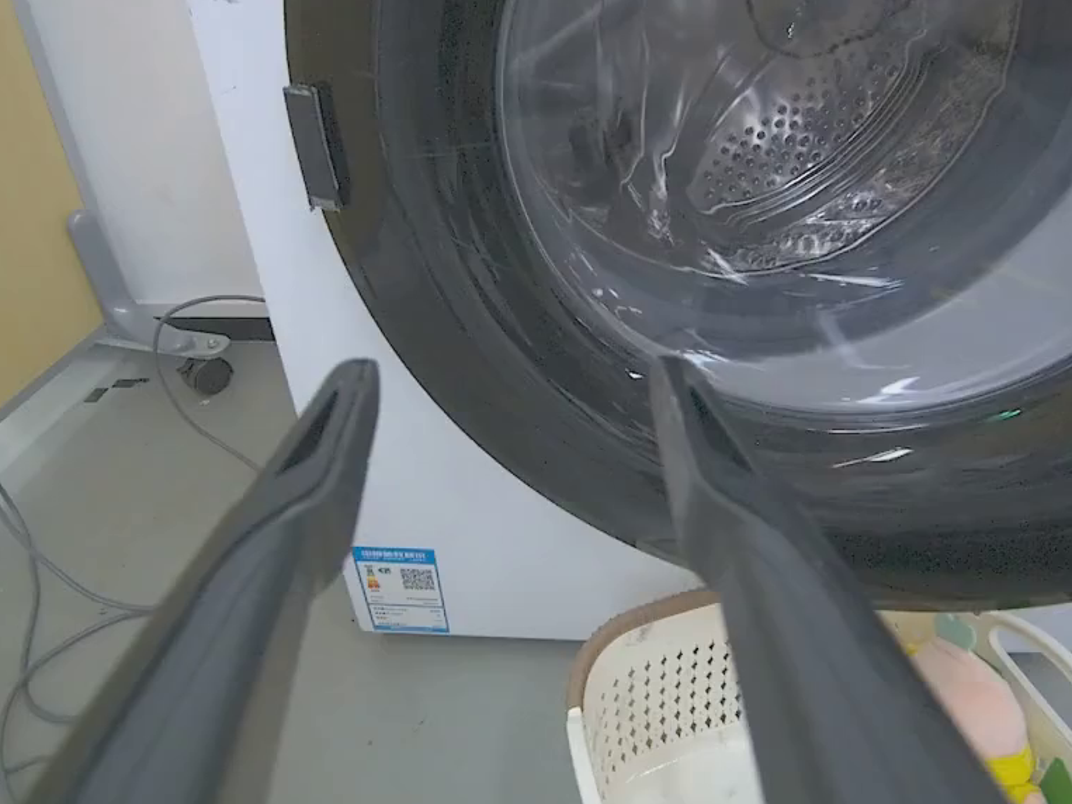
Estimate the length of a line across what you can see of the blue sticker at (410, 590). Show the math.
Physical size ≈ 6.8 cm
Edges: (361, 590), (441, 590)
Size in pixels = 441 - 361 = 80 px
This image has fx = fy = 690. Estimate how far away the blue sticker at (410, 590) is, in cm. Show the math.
Depth = focal length · physical size / size in pixels = 690 · 6.8 / 80 = 58.6 cm
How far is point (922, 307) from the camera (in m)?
0.406
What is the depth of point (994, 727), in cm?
39.5
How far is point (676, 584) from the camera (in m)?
0.536
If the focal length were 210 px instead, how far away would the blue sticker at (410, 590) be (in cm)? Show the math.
Depth = focal length · physical size / size in pixels = 210 · 6.8 / 80 = 17.9 cm
